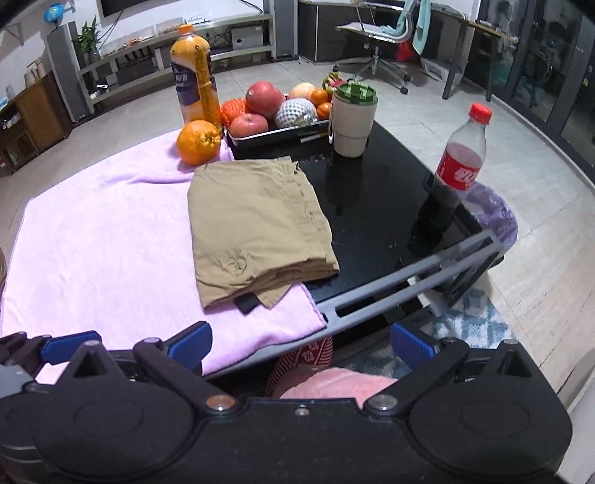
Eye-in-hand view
Q: Which object has the greater depth, the spot at pixel (276, 99) or the spot at pixel (490, 91)?
A: spot at pixel (490, 91)
Q: For this image, is the spot at pixel (153, 184) less than 1m away from the camera? Write 1 for yes and 0 for no.
A: 1
Q: i need the depth for the spot at pixel (283, 225)
In meters, please. Number only.
A: 0.402
Q: I'm wondering how far the spot at pixel (246, 141) is from the spot at pixel (533, 215). In meters, please. Number only.
A: 1.458
